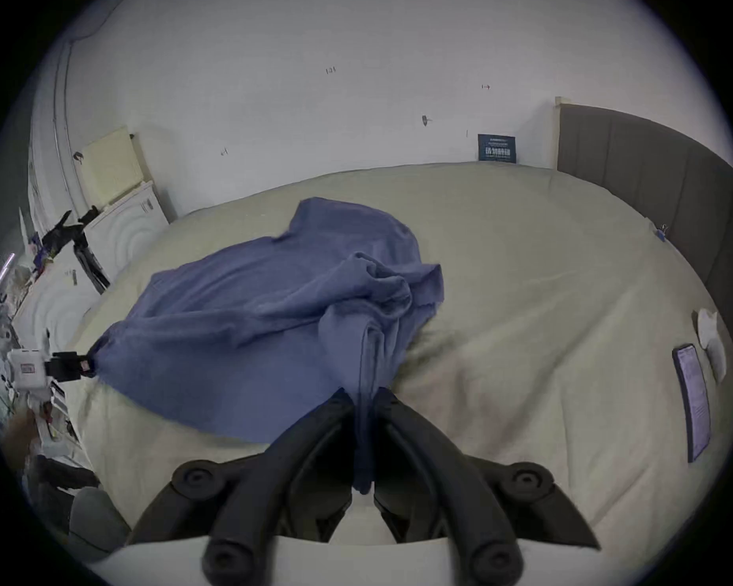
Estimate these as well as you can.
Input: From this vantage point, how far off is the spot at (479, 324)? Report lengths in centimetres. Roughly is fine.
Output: Roughly 20 cm.
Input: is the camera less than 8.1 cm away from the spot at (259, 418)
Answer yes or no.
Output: No.
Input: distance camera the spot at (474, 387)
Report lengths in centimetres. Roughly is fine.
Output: Roughly 16 cm.
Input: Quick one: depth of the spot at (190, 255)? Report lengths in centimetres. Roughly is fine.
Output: Roughly 48 cm.
